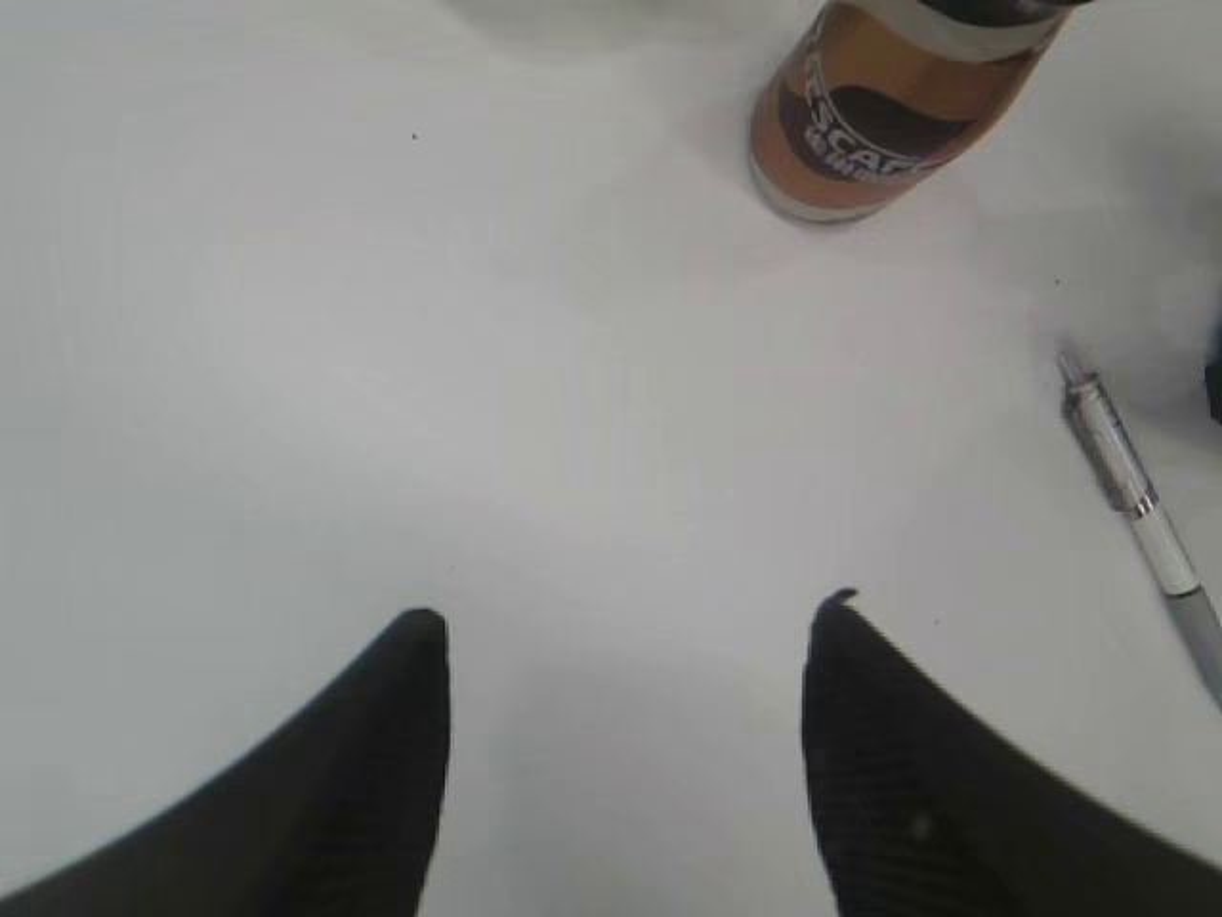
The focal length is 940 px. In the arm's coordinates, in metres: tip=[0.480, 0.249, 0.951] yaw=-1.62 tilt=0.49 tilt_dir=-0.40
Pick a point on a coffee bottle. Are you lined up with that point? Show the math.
Coffee bottle: pixel (888, 96)
Where the gripper would land: (515, 572)
Error right in the picture: about 0.088 m
Error up in the picture: about 0.128 m
Picture right, in the arm's axes = (cos(yaw), sin(yaw)) = (cos(-1.62), sin(-1.62)) = (-0.049, -0.999)
Picture up, in the arm's axes = (-sin(yaw), cos(yaw)) = (0.999, -0.049)
Move = error right * picture right + error up * picture up = 0.088 * (-0.049, -0.999) + 0.128 * (0.999, -0.049) = (0.124, -0.094) m
Target = tip + move = (0.480, 0.249) + (0.124, -0.094) = (0.604, 0.155) m
Length of the move = sqrt(0.124^2 + (-0.094)^2) = 0.156 m
Lined up (within 0.02 m)? 0.156 >= 0.02, so no
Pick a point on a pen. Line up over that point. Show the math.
Pen: pixel (1144, 539)
Where the gripper would land: (515, 572)
Error right in the picture: about 0.224 m
Error up in the picture: about 0.013 m
Picture right, in the arm's axes = (cos(yaw), sin(yaw)) = (cos(-1.62), sin(-1.62)) = (-0.049, -0.999)
Picture up, in the arm's axes = (-sin(yaw), cos(yaw)) = (0.999, -0.049)
Move = error right * picture right + error up * picture up = 0.224 * (-0.049, -0.999) + 0.013 * (0.999, -0.049) = (0.002, -0.224) m
Target = tip + move = (0.480, 0.249) + (0.002, -0.224) = (0.482, 0.025) m
Length of the move = sqrt(0.002^2 + (-0.224)^2) = 0.224 m
Lined up already (within 0.02 m)? 0.224 >= 0.02, so no
